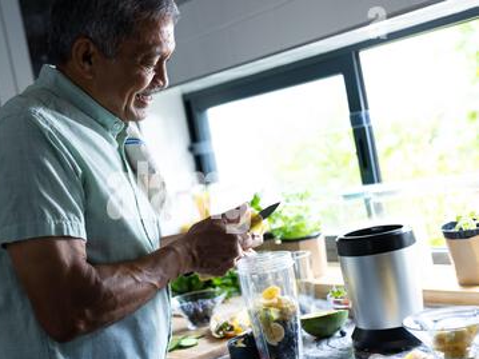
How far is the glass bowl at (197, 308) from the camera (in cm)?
173.7
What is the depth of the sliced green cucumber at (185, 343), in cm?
159.7
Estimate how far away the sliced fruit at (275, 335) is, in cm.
138.0
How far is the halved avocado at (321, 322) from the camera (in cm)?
149.6
